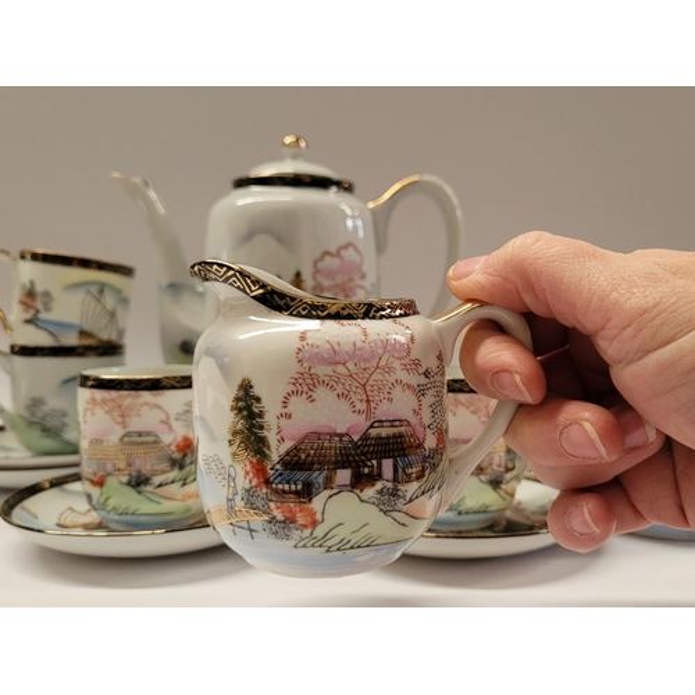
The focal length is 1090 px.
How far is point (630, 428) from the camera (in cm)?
34.6
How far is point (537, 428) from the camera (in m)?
0.34
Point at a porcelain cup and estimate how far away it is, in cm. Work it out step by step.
Pixel: (139, 446)
Edge pixels: (128, 367), (150, 528)
Apparent size = √((150 − 128)² + (528 − 367)²) = 162 px
True size ≈ 6.2 cm
Distance from the camera = focal length × true size / apparent size = 1090 × 6.2 / 162 = 41.7 cm
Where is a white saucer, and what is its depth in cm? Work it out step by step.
Pixel: (498, 533)
Edge pixels: (406, 553), (556, 494)
Apparent size = √((556 − 406)² + (553 − 494)²) = 161 px
True size ≈ 6.1 cm
Distance from the camera = focal length × true size / apparent size = 1090 × 6.1 / 161 = 41.3 cm
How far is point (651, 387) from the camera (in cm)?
33.2
